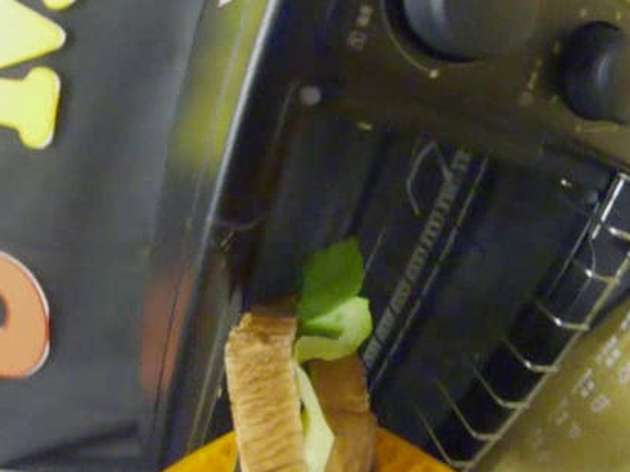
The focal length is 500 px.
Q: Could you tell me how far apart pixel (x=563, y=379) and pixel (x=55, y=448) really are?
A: 98.1 centimeters.
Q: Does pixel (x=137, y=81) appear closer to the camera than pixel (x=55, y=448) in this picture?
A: Yes.
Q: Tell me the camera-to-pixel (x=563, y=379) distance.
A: 23.3 centimeters.
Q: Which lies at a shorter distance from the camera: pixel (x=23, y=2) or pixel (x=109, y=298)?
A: Pixel (x=23, y=2).
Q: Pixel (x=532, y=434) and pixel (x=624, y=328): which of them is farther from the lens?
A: Pixel (x=532, y=434).
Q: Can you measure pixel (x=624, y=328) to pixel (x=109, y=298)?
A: 69.2 centimeters.
